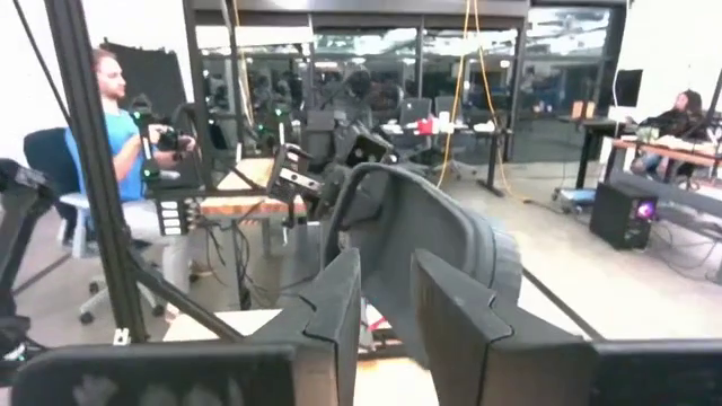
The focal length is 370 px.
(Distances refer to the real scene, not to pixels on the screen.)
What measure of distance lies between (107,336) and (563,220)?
4049 mm

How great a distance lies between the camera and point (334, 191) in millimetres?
387

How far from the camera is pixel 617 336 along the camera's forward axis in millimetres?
2070

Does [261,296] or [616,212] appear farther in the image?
[616,212]

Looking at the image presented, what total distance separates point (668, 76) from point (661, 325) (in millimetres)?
2800

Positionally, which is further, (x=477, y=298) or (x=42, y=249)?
(x=42, y=249)

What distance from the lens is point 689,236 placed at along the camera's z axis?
10.566ft

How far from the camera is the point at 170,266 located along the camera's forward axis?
180.6 centimetres

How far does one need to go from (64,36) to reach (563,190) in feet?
15.591

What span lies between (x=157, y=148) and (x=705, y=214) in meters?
3.911

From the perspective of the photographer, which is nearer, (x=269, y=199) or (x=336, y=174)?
(x=336, y=174)

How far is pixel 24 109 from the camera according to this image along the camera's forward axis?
9.818 feet

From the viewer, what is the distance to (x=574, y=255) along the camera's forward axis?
3070mm

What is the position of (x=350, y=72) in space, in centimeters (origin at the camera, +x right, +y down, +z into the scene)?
(-10.4, -160.9, 460.9)

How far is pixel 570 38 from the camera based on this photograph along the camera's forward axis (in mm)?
4609

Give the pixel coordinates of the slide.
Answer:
(434, 244)

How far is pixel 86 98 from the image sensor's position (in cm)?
51.9

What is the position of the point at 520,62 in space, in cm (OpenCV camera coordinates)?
(206.3, -176.4, 465.6)
